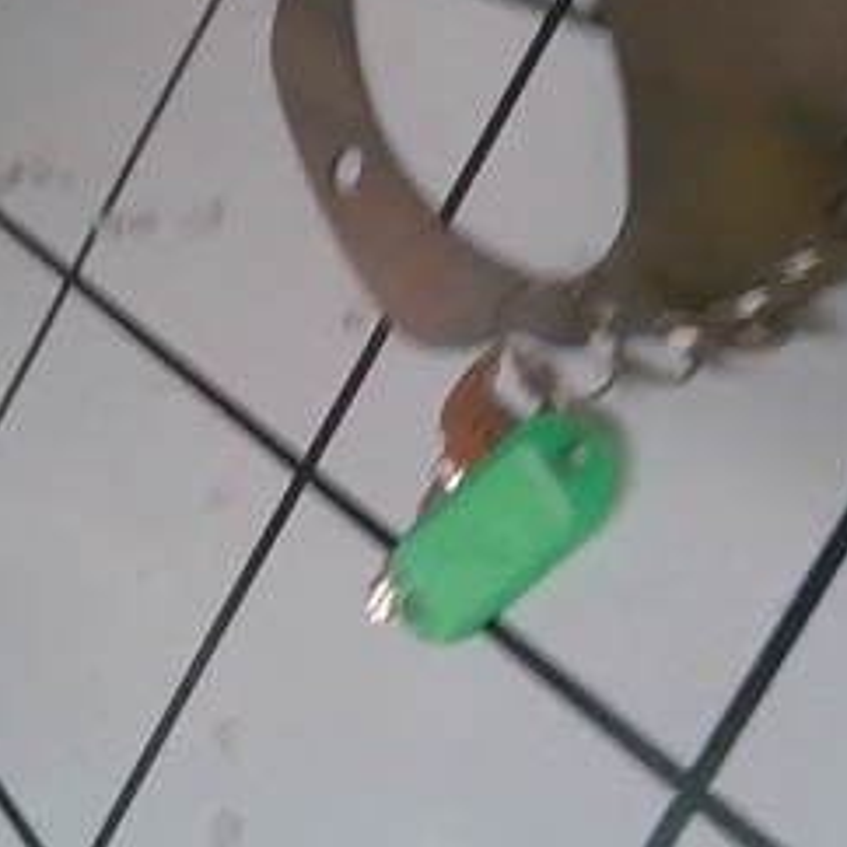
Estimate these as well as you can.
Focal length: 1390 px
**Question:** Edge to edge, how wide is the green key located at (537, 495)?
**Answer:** 2.2 centimeters

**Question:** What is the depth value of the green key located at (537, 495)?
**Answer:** 22.7 centimeters

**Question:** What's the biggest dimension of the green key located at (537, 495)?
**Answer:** 5.0 centimeters

